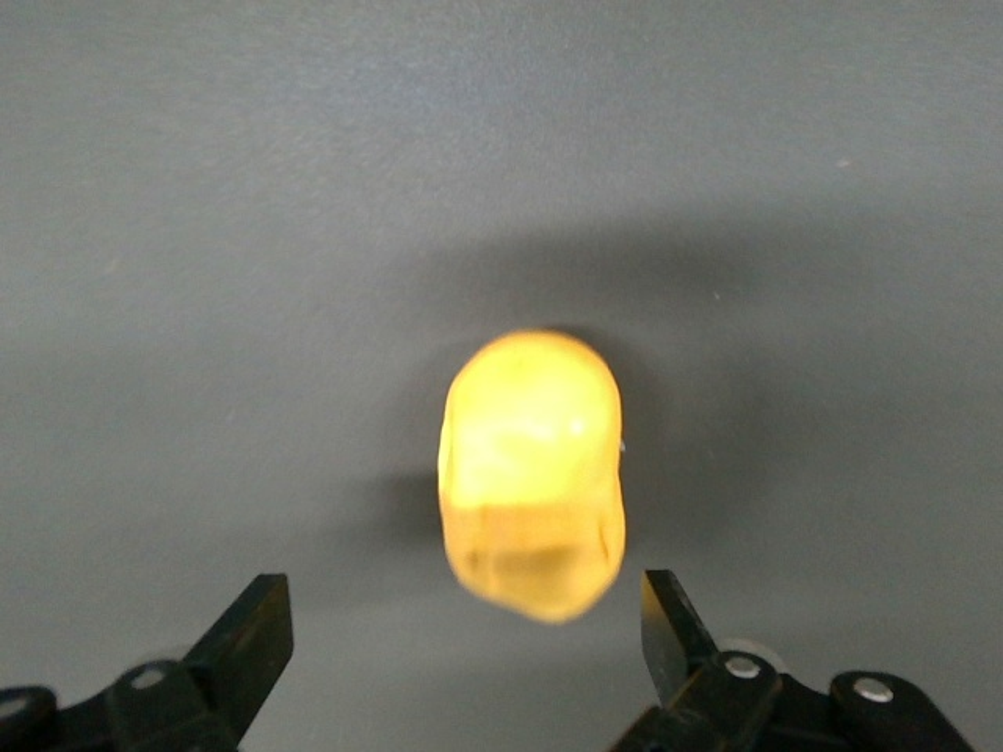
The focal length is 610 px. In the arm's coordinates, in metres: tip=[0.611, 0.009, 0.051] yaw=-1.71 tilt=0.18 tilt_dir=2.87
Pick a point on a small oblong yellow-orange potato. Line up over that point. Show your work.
Small oblong yellow-orange potato: at (530, 505)
Where the gripper would land: (472, 577)
Error right in the picture ≈ 0.017 m
Error up in the picture ≈ 0.025 m
Picture right, in the arm's axes = (cos(yaw), sin(yaw)) = (cos(-1.71), sin(-1.71)) = (-0.139, -0.990)
Picture up, in the arm's axes = (-sin(yaw), cos(yaw)) = (0.990, -0.139)
Move = error right * picture right + error up * picture up = 0.017 * (-0.139, -0.990) + 0.025 * (0.990, -0.139) = (0.022, -0.020) m
Target = tip + move = (0.611, 0.009) + (0.022, -0.020) = (0.633, -0.011) m
Distance to move = sqrt(0.022^2 + (-0.020)^2) = 0.030 m
Already lined up (within 0.02 m)? 0.030 >= 0.02, so no
